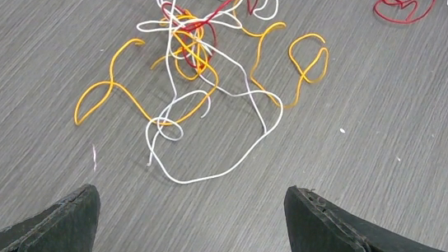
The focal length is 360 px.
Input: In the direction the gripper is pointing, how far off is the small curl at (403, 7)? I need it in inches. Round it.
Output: Close to 12 inches.
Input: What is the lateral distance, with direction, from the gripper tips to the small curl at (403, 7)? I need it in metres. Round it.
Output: Close to 0.24 metres to the right.
